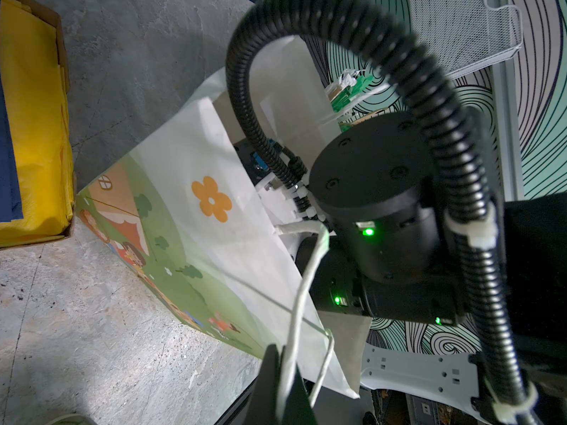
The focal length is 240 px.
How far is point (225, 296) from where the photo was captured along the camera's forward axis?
0.496 ft

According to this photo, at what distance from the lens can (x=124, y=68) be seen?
32.2cm

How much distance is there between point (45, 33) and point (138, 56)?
119mm

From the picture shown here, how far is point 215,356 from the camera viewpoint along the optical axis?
0.377 meters

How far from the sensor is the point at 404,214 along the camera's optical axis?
3.50 inches

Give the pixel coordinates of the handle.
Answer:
(303, 287)

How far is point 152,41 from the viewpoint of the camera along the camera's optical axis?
35.9cm

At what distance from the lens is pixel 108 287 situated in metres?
0.279

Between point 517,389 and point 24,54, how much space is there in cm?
40.9

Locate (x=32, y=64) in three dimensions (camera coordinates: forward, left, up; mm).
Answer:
(225, 243, 134)

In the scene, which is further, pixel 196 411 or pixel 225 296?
pixel 196 411

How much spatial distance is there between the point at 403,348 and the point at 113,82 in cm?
92.4

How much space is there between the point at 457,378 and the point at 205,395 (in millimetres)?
351

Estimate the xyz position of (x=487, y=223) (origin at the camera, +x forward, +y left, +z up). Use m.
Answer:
(0.070, -0.058, -0.003)

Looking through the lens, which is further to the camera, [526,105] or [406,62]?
[526,105]

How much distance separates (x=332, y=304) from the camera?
16.4cm

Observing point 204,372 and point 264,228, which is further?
point 204,372

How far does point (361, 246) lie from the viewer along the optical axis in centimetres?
10.5
